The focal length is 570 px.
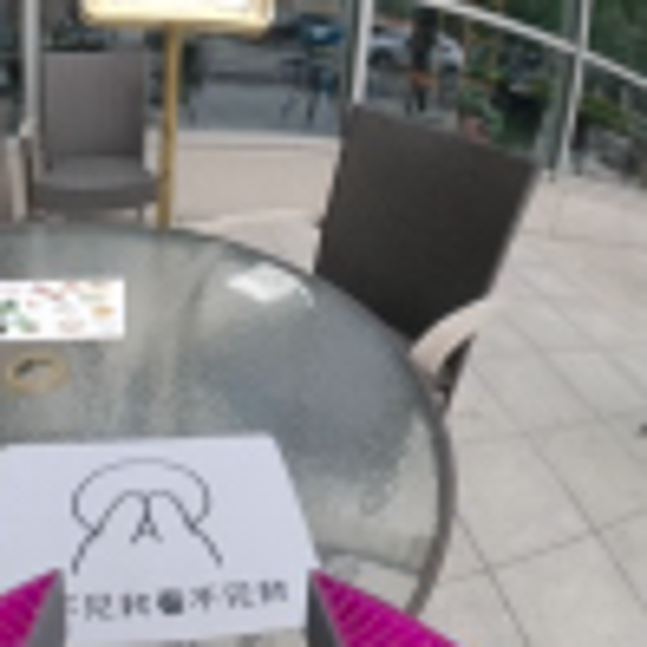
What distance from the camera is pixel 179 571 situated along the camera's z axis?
0.396m

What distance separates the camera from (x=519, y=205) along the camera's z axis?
124.7 centimetres

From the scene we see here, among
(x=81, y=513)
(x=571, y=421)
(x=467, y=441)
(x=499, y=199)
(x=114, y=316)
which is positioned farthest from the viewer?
(x=571, y=421)

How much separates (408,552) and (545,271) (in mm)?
3259

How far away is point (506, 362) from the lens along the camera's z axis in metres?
2.340

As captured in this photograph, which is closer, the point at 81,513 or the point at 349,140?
the point at 81,513

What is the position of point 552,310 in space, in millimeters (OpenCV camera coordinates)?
(1252, -84, 2910)

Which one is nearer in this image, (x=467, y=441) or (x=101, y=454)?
(x=101, y=454)

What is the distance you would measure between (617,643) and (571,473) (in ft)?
2.213

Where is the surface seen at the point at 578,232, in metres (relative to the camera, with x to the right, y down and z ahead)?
(2.031, -0.713, 4.097)

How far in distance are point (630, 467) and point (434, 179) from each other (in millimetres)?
1369

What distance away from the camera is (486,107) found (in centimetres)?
348.6

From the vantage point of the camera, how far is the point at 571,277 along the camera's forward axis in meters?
3.407

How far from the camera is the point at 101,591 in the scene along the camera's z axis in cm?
36.4

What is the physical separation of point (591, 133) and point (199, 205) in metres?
3.029

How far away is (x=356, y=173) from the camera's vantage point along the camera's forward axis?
1.454 m

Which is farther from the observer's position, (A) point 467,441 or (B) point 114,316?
(A) point 467,441

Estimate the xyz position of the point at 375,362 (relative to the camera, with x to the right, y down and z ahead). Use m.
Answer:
(0.066, 0.047, 0.708)

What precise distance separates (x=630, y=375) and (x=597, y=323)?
475 mm

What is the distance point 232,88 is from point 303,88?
41.7 cm

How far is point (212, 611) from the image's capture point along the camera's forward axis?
37.4 centimetres

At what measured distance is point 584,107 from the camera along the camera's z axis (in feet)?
12.200

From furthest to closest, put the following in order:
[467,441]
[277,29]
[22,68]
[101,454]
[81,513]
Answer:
1. [277,29]
2. [22,68]
3. [467,441]
4. [101,454]
5. [81,513]
